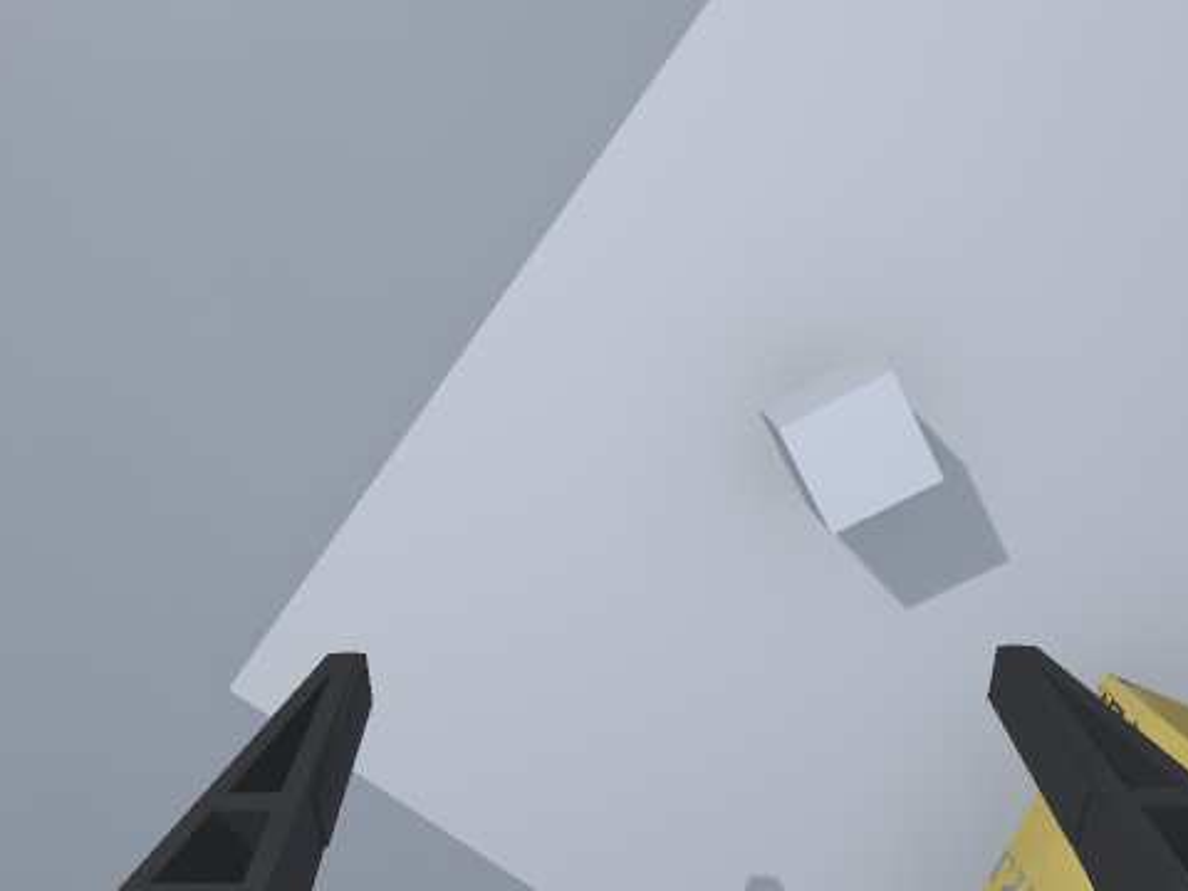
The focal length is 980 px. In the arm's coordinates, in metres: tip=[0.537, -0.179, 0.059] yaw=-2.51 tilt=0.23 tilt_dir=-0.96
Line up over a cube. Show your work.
Cube: at (852, 444)
Spot straight below the gripper: (647, 519)
Offset right in the image: about 0.038 m
Offset up in the image: about 0.021 m
Image right, in the arm's axes = (cos(yaw), sin(yaw)) = (cos(-2.51), sin(-2.51)) = (-0.807, -0.590)
Image up, in the arm's axes = (-sin(yaw), cos(yaw)) = (0.590, -0.807)
Move = offset right * image right + offset up * image up = 0.038 * (-0.807, -0.590) + 0.021 * (0.590, -0.807) = (-0.018, -0.039) m
Target = tip + move = (0.537, -0.179) + (-0.018, -0.039) = (0.519, -0.218) m
Length of the move = sqrt((-0.018)^2 + (-0.039)^2) = 0.043 m
Lined up before the move (within 0.02 m)? 0.043 >= 0.02, so no
